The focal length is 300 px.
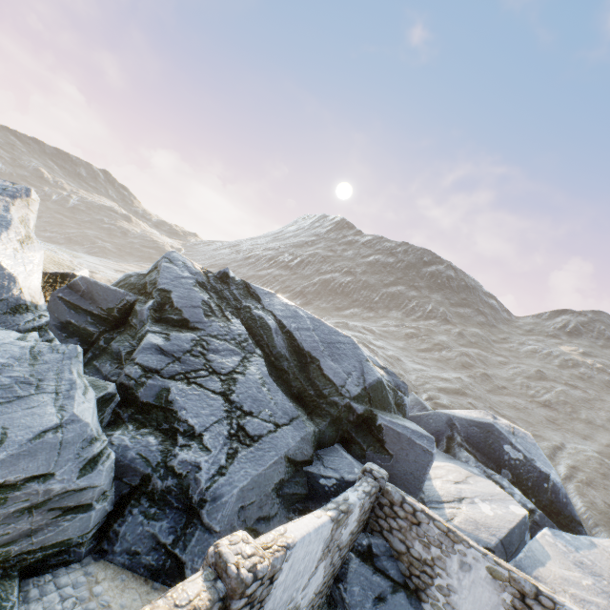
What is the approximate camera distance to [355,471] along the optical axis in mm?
10312

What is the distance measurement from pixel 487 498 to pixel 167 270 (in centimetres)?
1597

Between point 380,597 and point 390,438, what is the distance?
4.44 meters

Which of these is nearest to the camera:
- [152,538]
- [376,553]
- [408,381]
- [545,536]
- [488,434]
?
[152,538]

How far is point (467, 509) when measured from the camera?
35.1 feet

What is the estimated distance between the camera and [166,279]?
1312 centimetres

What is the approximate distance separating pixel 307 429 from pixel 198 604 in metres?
6.29

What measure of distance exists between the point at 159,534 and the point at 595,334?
107255mm

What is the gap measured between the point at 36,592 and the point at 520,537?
44.7 feet

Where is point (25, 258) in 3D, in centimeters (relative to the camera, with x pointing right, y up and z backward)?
(-911, 151, -994)

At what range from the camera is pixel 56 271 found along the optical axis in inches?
513

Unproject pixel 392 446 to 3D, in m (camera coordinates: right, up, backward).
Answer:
(3.19, -5.18, -11.16)

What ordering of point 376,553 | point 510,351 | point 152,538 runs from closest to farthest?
point 152,538
point 376,553
point 510,351

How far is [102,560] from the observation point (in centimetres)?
667

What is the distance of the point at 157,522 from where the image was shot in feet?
23.2

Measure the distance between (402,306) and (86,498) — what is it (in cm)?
7817

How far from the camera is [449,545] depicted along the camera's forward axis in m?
7.88

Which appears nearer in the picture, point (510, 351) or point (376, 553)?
point (376, 553)

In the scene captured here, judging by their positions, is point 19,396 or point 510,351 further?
point 510,351

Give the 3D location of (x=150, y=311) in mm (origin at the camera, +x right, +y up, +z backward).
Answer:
(-5943, -238, -11703)

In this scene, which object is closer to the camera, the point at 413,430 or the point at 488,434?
the point at 413,430

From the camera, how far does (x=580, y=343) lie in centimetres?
7612

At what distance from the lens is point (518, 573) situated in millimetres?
7273
